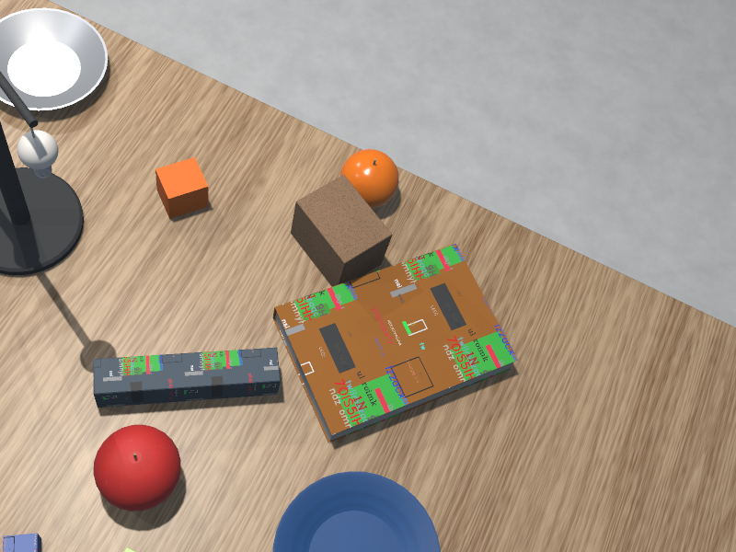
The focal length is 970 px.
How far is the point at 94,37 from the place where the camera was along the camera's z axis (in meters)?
1.168

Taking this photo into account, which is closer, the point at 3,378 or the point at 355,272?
the point at 3,378

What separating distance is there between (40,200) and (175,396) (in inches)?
10.80

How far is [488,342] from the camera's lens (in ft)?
3.479

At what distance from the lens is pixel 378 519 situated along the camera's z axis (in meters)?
0.984

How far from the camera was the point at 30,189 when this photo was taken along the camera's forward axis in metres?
1.073

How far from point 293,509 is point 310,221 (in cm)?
30.1

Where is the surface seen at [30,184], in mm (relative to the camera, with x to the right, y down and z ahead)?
(-373, -101, 1076)

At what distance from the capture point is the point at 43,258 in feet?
3.413

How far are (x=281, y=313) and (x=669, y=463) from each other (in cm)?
45.3

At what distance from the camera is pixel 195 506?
966 mm

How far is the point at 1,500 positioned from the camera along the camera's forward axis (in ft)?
3.084

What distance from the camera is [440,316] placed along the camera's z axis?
3.496 ft

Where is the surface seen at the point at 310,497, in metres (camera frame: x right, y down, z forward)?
(-0.057, 0.221, 0.970)

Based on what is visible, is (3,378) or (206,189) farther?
(206,189)

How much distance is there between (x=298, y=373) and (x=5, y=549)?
1.090ft

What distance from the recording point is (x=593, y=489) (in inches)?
40.84

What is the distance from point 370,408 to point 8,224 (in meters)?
0.438

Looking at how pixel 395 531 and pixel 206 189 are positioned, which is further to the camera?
pixel 206 189

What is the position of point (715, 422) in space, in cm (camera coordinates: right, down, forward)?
(39.1, 16.5, 109.4)

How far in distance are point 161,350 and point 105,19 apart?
4.172 ft
